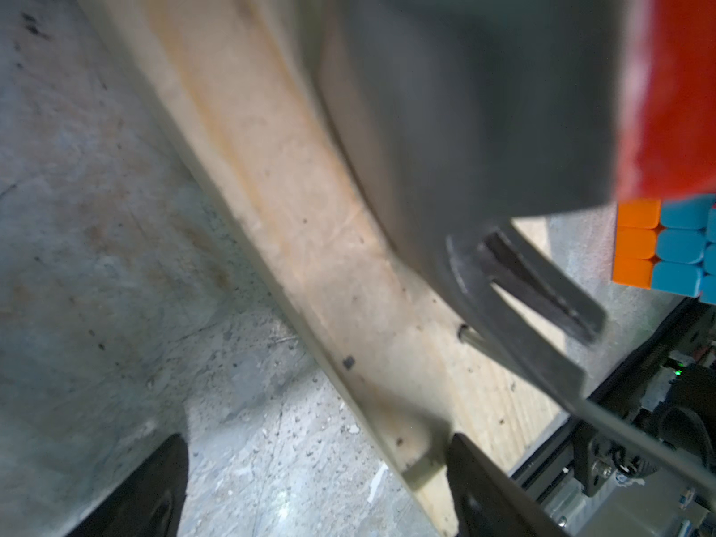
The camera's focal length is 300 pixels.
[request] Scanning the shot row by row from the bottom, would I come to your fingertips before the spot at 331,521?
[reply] No.
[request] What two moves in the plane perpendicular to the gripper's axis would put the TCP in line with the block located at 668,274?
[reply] 0.205 m to the right / 0.009 m up.
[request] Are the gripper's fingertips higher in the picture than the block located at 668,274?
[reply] No.
